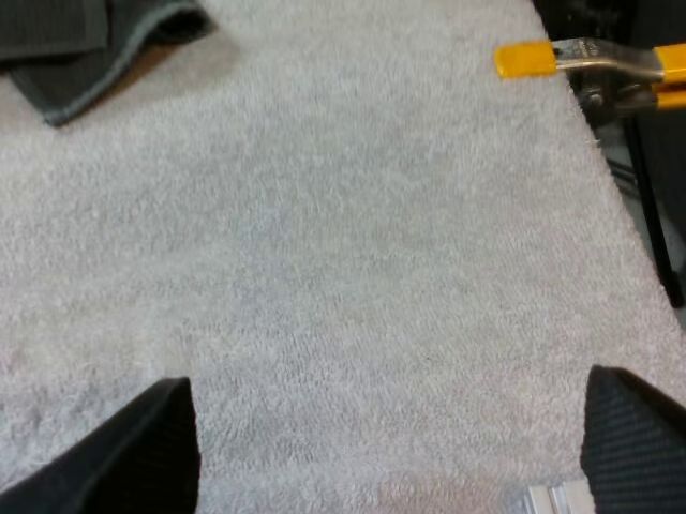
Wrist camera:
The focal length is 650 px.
(1) Which is the closer of the two, point (x=241, y=59) or point (x=224, y=195)?
Solution: The nearer one is point (x=224, y=195).
(2) Which of point (x=86, y=112) and point (x=540, y=266) is at the greater distance from the camera?
Solution: Point (x=86, y=112).
(3) So how far away from us is point (x=523, y=371) in this picture? I need it in millimeters.
Solution: That's 273 millimetres.
(4) Which is further into the scene, point (x=343, y=64) or point (x=252, y=262)?
Solution: Point (x=343, y=64) sits farther back.
(5) how far is point (x=523, y=371) from point (x=252, y=262) in real life
I need it in millimeters.
Solution: Best guess: 134 millimetres.
